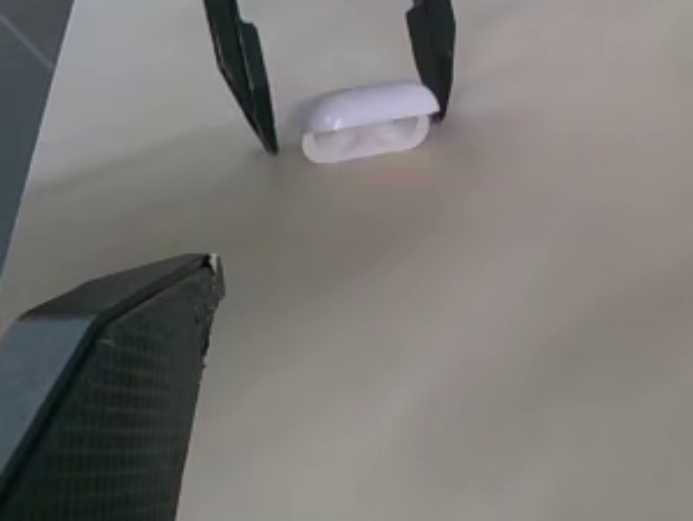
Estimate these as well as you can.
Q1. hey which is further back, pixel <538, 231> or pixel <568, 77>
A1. Pixel <568, 77>.

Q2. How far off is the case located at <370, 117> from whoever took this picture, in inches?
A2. Close to 15.4 in.

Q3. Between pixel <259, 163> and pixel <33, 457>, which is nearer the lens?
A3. Pixel <33, 457> is in front.

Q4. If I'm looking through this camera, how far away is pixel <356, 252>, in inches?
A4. It's roughly 13.5 in from the lens.

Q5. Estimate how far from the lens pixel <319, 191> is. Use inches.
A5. I'd say 14.9 in.

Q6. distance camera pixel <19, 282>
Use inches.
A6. Approximately 13.5 in.

